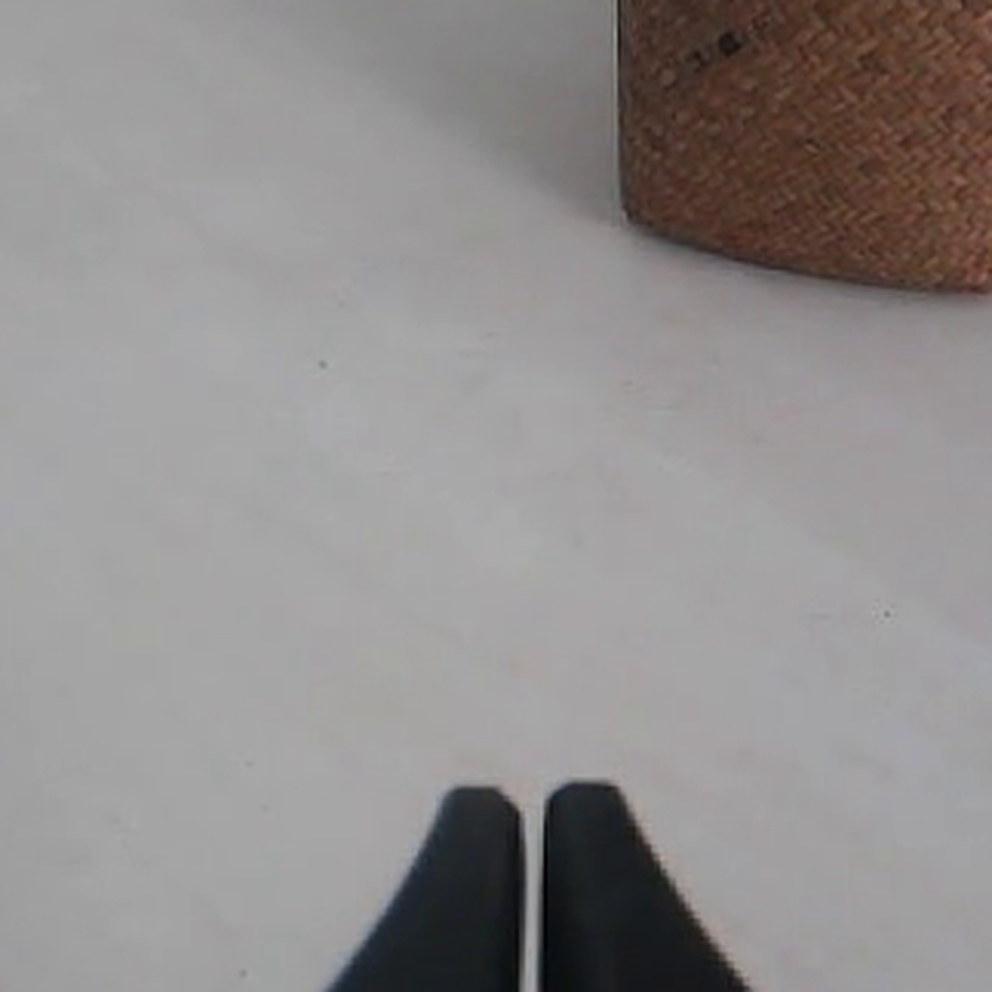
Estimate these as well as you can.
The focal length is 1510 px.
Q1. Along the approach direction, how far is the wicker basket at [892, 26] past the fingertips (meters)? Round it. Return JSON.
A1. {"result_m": 0.41}

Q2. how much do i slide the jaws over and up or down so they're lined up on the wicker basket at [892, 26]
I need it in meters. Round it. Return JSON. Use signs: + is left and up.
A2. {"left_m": -0.12, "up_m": 0.04}

